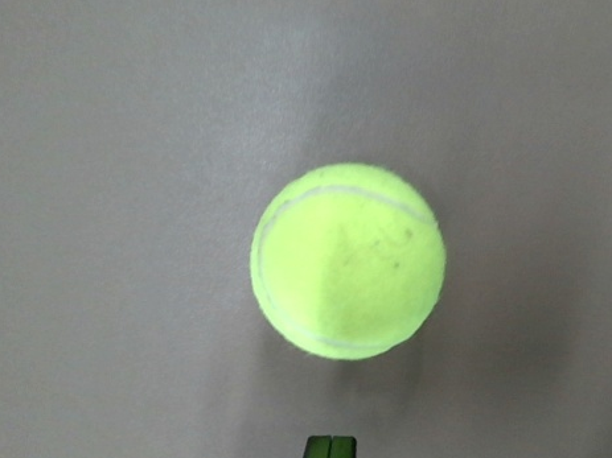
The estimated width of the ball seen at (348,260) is 6.7 centimetres.
